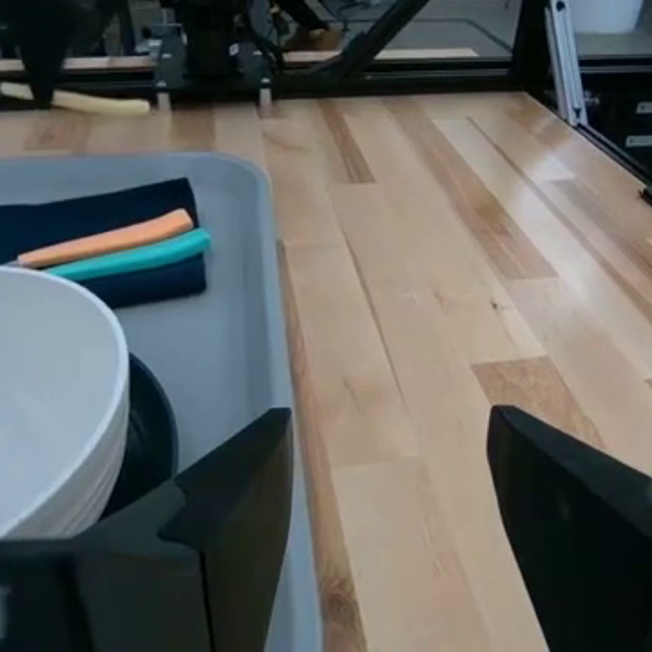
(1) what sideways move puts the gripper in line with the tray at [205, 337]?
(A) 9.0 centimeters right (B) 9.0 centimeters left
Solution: B
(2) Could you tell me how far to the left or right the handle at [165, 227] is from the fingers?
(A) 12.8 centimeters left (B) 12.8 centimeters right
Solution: A
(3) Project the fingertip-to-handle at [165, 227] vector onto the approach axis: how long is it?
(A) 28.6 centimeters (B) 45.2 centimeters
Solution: A
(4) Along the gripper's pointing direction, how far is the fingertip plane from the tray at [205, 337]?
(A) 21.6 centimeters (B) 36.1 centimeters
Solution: A
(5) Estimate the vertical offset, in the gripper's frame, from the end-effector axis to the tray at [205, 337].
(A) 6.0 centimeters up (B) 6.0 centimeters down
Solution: B
